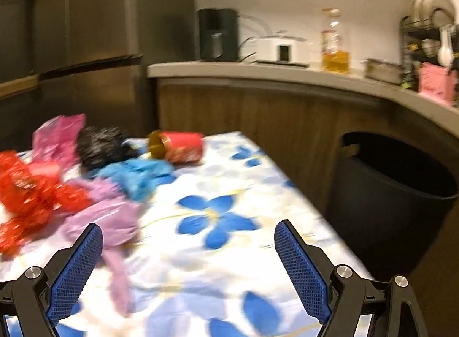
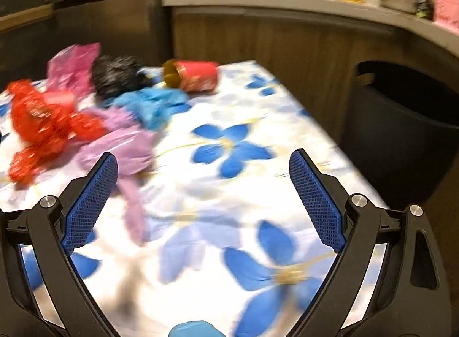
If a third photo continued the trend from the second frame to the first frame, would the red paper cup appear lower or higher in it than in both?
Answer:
lower
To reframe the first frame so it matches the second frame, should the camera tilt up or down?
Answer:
down
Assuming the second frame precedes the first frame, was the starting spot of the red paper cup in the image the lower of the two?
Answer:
no
